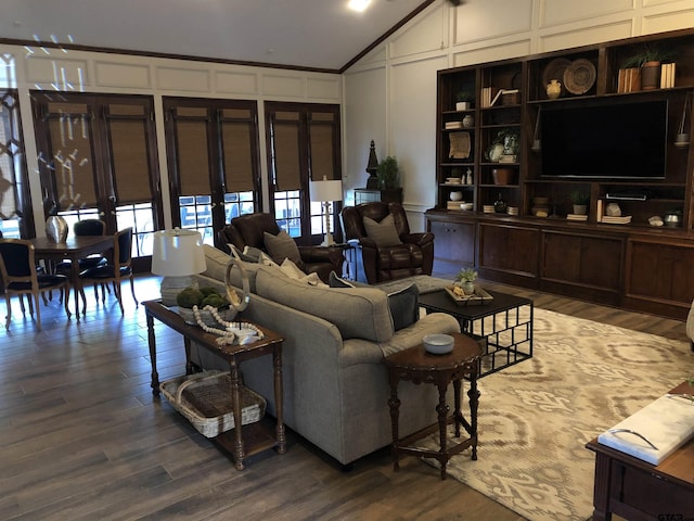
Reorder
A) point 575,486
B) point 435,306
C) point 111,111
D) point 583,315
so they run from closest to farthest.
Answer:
point 575,486 → point 435,306 → point 583,315 → point 111,111

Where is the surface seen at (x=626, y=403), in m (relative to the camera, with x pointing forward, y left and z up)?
(3.66, -1.79, -0.92)

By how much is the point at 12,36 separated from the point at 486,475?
7.04 metres

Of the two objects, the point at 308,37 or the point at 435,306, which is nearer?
the point at 435,306

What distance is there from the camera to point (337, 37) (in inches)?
333

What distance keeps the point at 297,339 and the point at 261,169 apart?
629 centimetres

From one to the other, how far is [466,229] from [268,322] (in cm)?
454

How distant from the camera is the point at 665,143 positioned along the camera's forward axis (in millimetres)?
5605

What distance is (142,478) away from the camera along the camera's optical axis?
2953 millimetres

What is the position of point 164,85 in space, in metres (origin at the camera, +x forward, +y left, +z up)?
(7.86, 2.52, 2.42)

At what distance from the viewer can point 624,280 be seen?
224 inches

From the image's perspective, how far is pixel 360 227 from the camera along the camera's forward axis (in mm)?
6938

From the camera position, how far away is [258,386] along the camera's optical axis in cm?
352

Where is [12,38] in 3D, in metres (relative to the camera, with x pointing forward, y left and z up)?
(6.71, 3.94, 2.61)

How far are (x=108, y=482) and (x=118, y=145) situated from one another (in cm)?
574

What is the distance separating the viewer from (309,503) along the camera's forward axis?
8.87ft

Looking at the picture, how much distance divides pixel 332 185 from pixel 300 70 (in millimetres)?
3348

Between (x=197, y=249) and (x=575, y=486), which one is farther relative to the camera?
(x=197, y=249)

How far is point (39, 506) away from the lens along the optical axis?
273 cm

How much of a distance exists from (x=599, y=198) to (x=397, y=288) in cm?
243

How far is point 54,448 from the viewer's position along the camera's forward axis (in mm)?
3277

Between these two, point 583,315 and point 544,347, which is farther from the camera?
point 583,315

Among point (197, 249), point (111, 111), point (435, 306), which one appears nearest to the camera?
point (197, 249)
